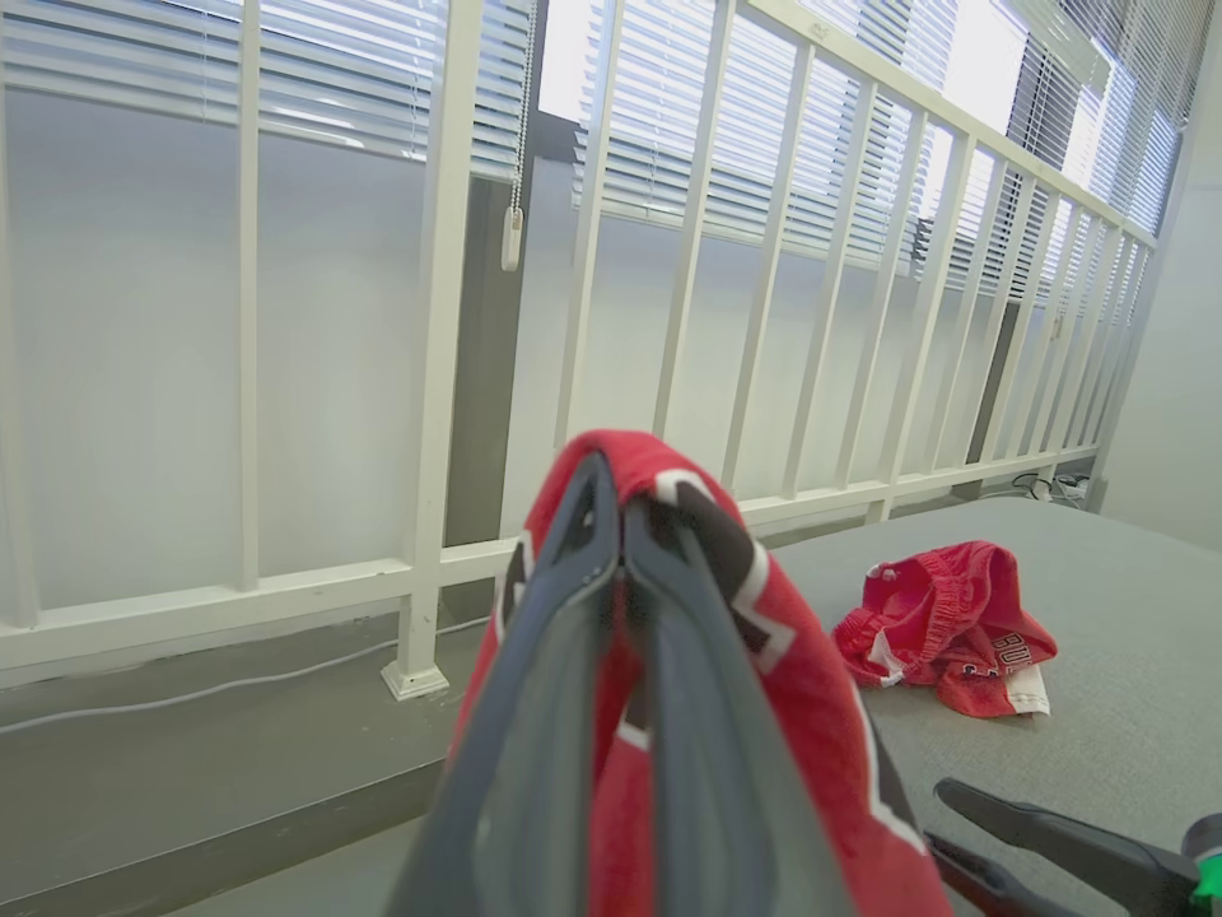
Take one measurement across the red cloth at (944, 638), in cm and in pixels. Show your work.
Actual size ≈ 12.0 cm
Opposite edges: (944, 548), (944, 702)
Size in pixels = 702 − 548 = 154 px
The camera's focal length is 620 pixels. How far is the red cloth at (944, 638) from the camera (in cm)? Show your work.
Distance = focal length × actual size / size in pixels = 620 × 12.0 / 154 = 48.3 cm
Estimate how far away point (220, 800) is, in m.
0.622
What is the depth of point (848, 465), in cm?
137.6
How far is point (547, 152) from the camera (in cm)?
90.9
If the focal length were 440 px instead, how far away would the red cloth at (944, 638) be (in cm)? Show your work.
Distance = focal length × actual size / size in pixels = 440 × 12.0 / 154 = 34.3 cm
